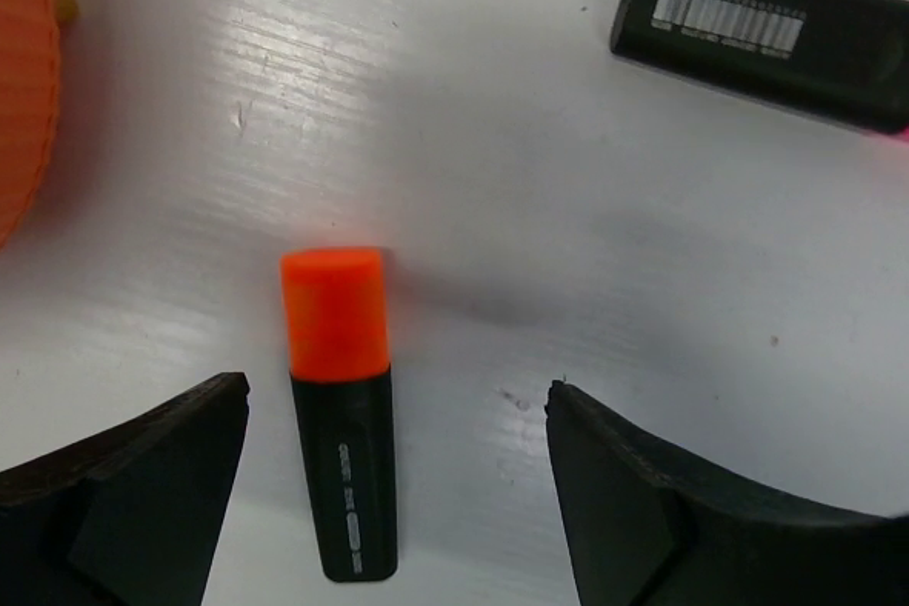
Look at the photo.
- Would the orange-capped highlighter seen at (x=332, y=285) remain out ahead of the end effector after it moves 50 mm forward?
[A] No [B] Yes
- [A]
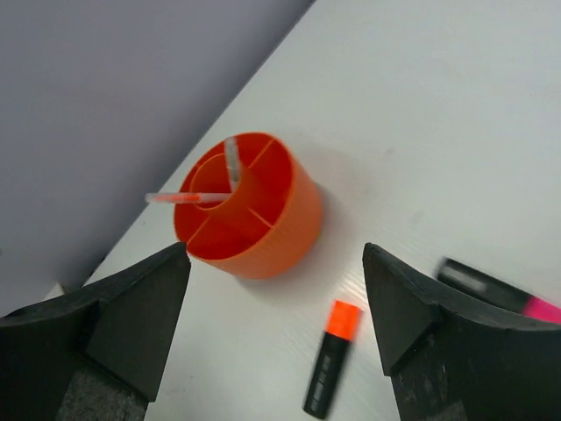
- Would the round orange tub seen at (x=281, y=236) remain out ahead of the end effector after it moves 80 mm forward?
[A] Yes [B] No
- [A]
